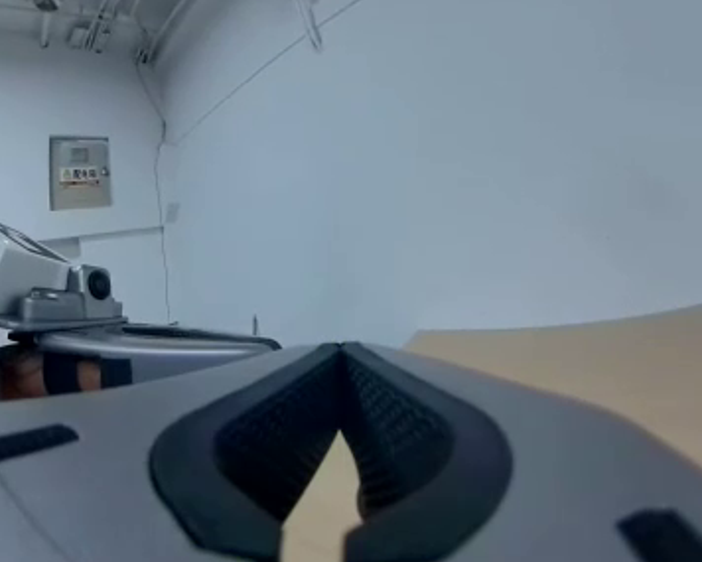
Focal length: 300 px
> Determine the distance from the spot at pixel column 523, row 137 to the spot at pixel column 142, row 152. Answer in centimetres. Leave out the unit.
246.5
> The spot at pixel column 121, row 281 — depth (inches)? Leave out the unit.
74.0
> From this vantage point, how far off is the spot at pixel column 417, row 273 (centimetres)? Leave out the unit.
108.5
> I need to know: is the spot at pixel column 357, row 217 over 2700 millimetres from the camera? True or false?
false
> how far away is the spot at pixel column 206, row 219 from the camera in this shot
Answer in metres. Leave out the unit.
1.797
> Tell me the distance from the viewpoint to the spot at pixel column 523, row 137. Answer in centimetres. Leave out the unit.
74.8
